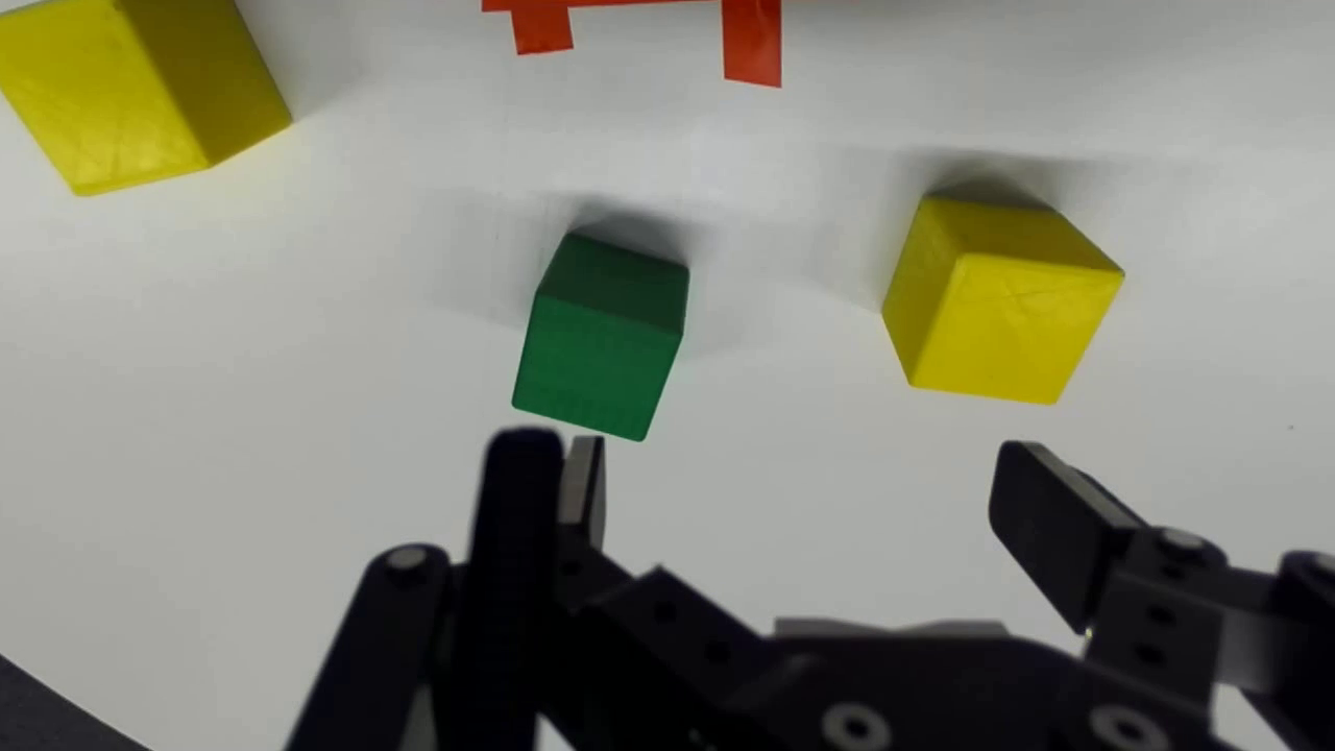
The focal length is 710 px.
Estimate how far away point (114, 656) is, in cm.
45.7
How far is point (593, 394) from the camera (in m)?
0.25
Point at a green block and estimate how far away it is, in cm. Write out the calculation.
Position in the image: (609, 304)
Opposite edges: (531, 317), (674, 358)
Size in pixels = √((674 - 531)² + (358 - 317)²) = 149 px
Real size ≈ 4.8 cm
Distance from the camera = focal length · real size / size in pixels = 710 · 4.8 / 149 = 22.9 cm
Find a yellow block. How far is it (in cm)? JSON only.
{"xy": [1003, 288], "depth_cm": 21.4}
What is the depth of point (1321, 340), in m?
0.27
